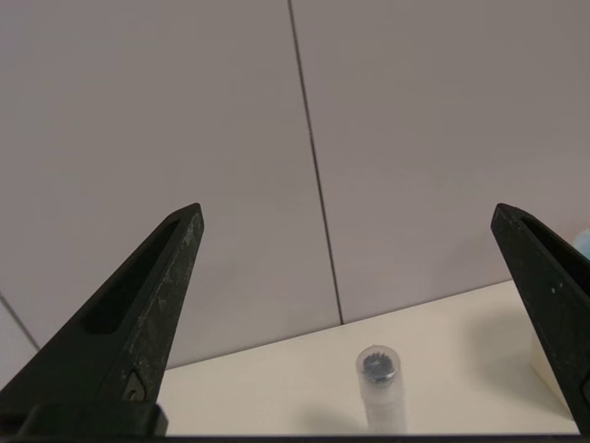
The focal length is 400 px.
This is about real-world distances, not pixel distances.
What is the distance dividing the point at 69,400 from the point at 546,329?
0.100 metres

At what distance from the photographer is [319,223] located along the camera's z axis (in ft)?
1.677

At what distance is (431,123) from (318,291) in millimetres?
272

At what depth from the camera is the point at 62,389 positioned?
0.065m

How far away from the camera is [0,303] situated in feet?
1.604

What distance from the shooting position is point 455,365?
1.636ft

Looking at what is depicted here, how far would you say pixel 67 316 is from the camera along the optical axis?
521 millimetres

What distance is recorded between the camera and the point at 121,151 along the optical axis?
0.430m

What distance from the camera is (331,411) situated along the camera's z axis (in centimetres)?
47.9

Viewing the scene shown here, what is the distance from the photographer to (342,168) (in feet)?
1.567

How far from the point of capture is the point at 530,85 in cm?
46.2

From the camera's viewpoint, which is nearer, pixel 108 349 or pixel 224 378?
pixel 108 349

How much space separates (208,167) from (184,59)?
115mm

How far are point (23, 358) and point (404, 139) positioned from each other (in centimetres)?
54.6

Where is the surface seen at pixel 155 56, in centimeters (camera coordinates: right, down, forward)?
(-13.4, -15.9, 39.1)

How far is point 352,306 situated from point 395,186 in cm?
19.8

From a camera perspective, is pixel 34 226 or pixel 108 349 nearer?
pixel 108 349

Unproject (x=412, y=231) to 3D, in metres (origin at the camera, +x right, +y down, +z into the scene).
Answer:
(0.164, 0.014, 0.541)

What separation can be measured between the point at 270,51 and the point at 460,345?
43.8 centimetres

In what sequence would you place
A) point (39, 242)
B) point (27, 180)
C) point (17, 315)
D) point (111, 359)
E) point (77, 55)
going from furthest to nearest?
point (17, 315) > point (39, 242) > point (27, 180) > point (77, 55) > point (111, 359)

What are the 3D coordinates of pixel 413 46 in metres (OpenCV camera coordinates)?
(0.129, -0.188, 0.420)

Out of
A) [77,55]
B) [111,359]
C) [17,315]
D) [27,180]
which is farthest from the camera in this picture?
[17,315]

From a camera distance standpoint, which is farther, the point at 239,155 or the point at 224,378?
the point at 224,378
